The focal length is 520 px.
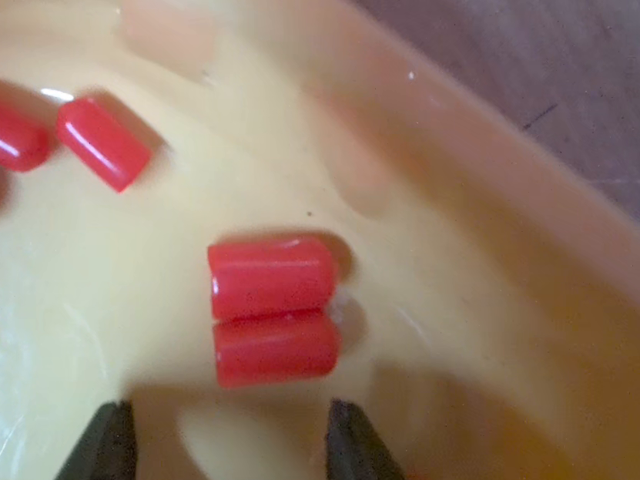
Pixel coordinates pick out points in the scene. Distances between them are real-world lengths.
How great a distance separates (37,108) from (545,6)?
0.108m

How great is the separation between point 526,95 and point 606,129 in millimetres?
21

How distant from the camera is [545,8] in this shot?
0.115 metres

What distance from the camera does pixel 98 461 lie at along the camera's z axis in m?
0.080

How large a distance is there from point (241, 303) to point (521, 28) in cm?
8.1

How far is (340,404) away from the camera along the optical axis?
0.326 feet

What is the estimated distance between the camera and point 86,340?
101 millimetres

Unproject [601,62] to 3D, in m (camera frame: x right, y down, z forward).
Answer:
(0.062, -0.038, 0.121)

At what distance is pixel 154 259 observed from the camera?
0.101 meters

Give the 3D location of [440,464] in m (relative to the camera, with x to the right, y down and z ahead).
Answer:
(0.024, 0.042, 0.122)

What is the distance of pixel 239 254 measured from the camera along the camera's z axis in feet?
0.327

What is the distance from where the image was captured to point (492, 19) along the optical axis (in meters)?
0.112

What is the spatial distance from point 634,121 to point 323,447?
0.096 m

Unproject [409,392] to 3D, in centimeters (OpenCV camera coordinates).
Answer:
(1.7, 2.8, 11.7)

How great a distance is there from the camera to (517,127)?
0.385ft

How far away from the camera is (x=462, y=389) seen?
119 mm
